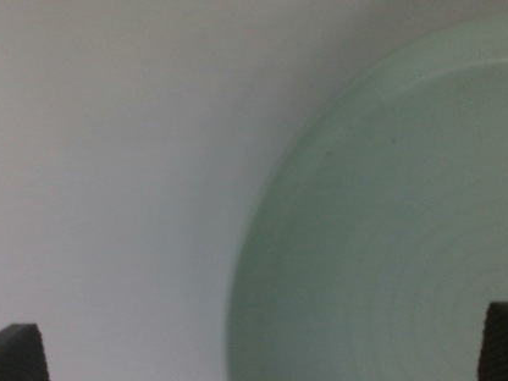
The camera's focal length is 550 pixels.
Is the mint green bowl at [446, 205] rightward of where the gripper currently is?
Yes.

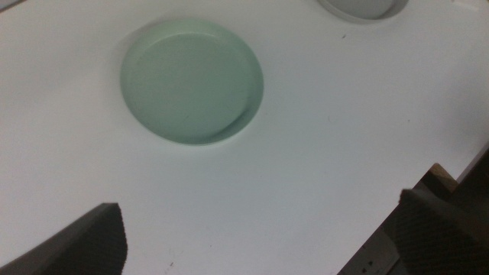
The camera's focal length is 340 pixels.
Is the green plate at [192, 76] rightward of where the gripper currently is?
No.

